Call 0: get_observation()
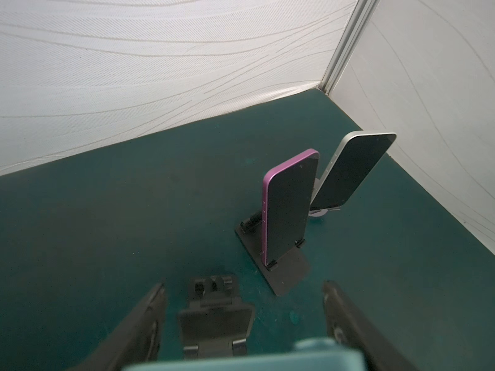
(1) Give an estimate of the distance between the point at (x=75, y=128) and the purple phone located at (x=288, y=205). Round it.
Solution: 37 cm
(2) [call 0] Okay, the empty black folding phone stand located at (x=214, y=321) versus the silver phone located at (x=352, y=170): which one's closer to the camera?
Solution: the empty black folding phone stand
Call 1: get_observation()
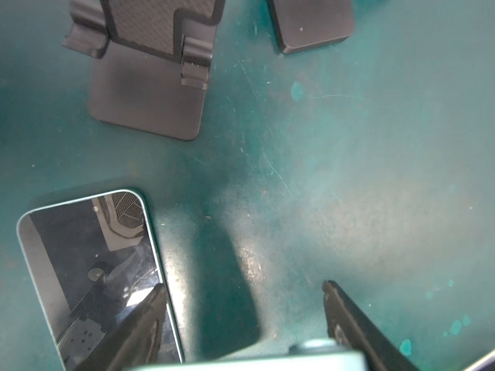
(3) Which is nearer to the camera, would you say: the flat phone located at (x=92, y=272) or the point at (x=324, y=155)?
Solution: the flat phone located at (x=92, y=272)
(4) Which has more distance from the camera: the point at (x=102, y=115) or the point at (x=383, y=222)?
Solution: the point at (x=383, y=222)
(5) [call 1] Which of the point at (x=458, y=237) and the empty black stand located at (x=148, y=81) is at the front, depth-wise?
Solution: the empty black stand located at (x=148, y=81)
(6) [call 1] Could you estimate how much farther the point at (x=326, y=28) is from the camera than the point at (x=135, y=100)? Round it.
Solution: 3 cm
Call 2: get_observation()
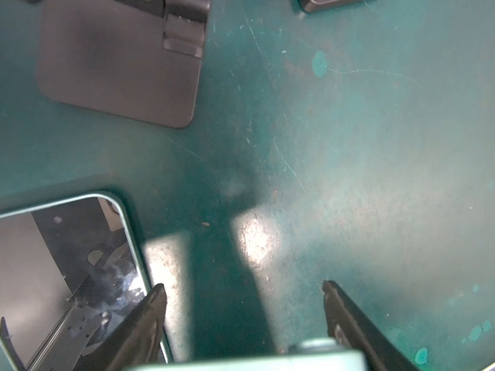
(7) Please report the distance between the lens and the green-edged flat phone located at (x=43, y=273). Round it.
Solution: 11 cm
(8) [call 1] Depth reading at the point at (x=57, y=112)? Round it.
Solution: 13 cm
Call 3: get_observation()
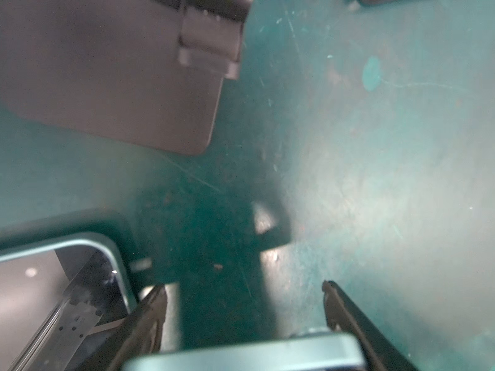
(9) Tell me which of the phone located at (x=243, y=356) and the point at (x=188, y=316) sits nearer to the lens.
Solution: the phone located at (x=243, y=356)
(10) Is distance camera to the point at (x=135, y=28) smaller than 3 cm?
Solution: nope
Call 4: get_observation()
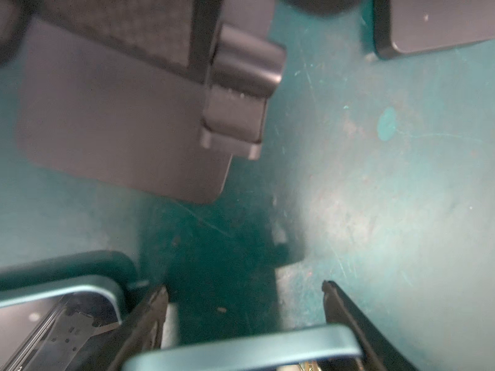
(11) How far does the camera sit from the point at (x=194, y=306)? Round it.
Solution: 10 cm
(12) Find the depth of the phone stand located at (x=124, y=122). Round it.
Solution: 7 cm
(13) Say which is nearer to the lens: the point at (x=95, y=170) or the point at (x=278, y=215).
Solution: the point at (x=95, y=170)
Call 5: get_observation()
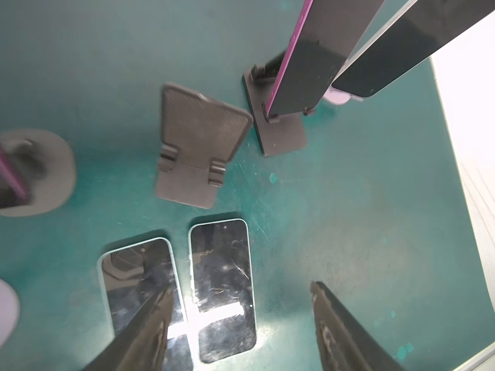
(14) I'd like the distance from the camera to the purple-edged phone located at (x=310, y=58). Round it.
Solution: 19 cm
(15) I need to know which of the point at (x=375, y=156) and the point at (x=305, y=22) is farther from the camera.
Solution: the point at (x=375, y=156)
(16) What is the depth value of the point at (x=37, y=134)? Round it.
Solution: 21 cm
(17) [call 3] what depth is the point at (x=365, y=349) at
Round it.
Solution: 7 cm
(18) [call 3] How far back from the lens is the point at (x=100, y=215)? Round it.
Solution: 9 cm
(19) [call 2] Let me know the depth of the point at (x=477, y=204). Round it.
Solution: 21 cm
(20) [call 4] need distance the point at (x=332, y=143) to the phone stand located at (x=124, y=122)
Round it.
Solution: 9 cm
